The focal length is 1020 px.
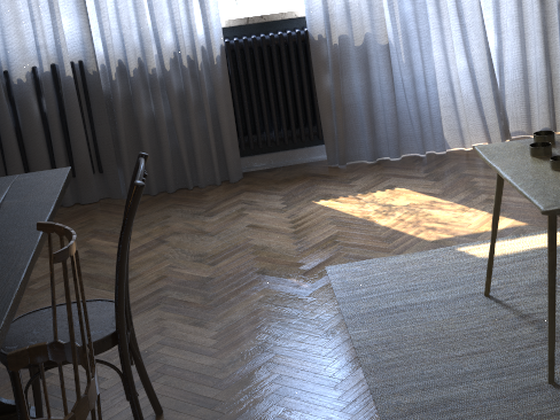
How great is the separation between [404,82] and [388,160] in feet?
1.41

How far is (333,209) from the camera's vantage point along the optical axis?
4.74 m

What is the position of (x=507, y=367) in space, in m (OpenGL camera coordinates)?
(0.69, -0.48, -3.06)

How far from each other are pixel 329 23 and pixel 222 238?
1332mm

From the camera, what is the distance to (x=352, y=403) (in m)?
3.01

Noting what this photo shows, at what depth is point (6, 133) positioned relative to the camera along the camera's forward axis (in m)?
5.23

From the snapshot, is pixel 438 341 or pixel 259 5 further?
pixel 259 5

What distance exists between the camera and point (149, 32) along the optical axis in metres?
5.12

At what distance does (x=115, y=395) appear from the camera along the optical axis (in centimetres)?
328

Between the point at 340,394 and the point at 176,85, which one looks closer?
the point at 340,394

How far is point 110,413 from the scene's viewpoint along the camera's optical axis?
3174mm

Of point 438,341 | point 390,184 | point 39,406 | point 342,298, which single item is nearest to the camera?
point 39,406

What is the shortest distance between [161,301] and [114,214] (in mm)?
1279

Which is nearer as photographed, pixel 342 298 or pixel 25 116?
pixel 342 298

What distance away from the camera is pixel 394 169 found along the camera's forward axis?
5.23 metres

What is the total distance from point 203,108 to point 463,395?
2.69 meters

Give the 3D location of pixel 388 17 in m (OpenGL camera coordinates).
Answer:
(0.56, 1.00, -5.22)

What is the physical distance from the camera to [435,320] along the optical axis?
3.44 metres

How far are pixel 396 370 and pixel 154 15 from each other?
2616 millimetres

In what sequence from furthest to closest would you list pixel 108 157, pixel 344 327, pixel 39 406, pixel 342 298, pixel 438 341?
pixel 108 157 → pixel 342 298 → pixel 344 327 → pixel 438 341 → pixel 39 406

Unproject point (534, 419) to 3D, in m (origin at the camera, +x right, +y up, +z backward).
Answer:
(0.69, -0.57, -2.76)

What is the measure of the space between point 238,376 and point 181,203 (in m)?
2.00

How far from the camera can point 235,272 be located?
4.15 meters
